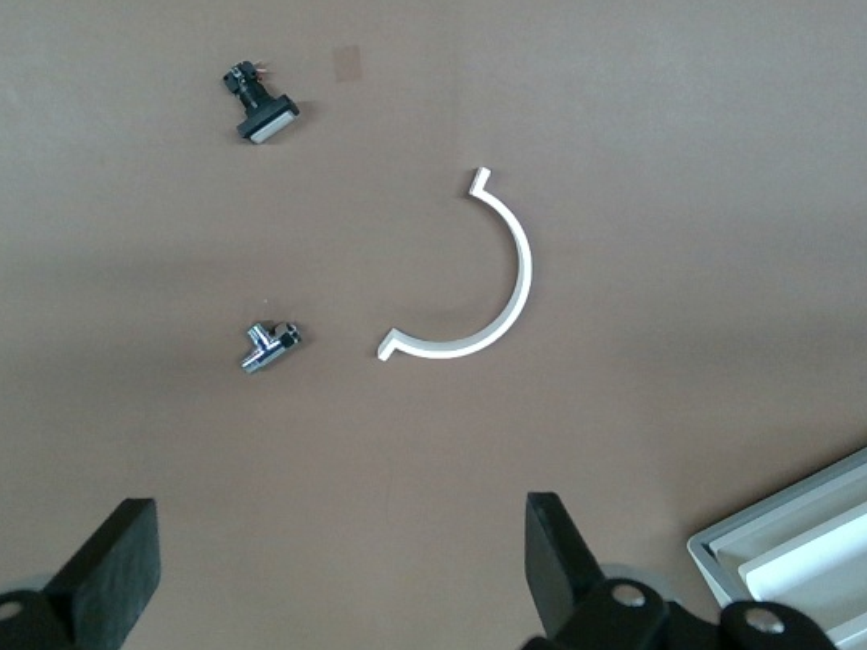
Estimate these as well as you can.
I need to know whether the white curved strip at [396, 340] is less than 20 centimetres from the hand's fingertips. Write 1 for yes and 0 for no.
0

